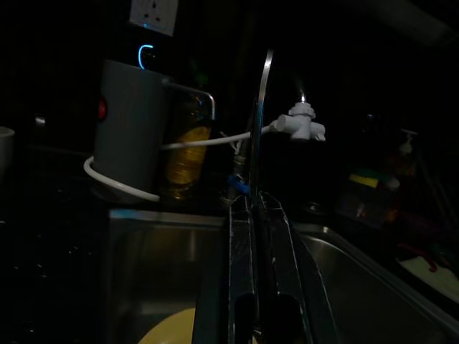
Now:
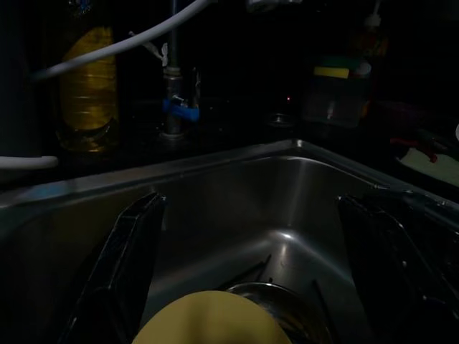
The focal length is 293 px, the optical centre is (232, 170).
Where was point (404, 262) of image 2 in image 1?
on the gripper
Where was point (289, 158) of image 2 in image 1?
[312, 238]
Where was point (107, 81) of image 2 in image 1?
[198, 157]
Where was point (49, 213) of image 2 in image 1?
[143, 228]
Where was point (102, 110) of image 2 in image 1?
[189, 174]
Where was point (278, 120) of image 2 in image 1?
[312, 207]
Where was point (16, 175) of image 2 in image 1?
[135, 201]
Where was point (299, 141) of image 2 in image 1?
[325, 228]
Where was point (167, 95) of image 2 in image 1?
[232, 173]
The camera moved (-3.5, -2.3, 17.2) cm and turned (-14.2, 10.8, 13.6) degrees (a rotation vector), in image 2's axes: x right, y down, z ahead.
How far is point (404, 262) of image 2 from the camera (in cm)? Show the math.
Same point in image 1: it moves with the camera, so can't triangulate
Estimated depth ≈ 6.9 cm
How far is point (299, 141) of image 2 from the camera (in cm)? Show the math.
Same point in image 1: (325, 228)
Lens distortion: small
Corrected for the turn = (325, 228) rotated by (14.2, -10.8, -13.6) degrees = (269, 138)
Parallax in x = 269 − 299 = -30 px
Pixels from centre = 269 − 232 = 37 px
Depth = (focal length × move right − pixels from centre × move ahead) / parallax = (293 × (-3.5) − 37 × 17.2) / (-30) = (-1025.5 − 636.4) / (-30) = -1661.9 / (-30) = 55.4 cm
